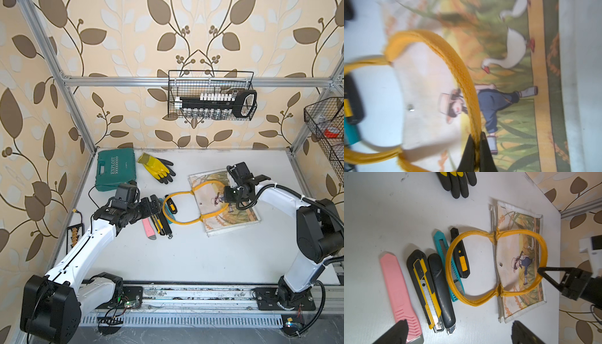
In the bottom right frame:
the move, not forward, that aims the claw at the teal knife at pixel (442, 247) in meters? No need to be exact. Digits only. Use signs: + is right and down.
[-0.04, -0.02]
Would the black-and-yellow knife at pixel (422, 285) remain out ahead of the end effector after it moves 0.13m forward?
No
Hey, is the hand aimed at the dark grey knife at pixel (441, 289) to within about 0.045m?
No
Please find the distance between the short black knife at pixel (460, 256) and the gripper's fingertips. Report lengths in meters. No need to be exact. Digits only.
0.16
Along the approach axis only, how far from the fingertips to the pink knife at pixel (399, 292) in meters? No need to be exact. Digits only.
0.08
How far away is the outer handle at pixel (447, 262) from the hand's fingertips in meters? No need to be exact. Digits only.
0.14
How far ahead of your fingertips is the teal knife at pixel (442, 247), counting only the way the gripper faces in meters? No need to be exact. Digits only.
0.15
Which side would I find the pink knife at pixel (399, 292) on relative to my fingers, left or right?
left
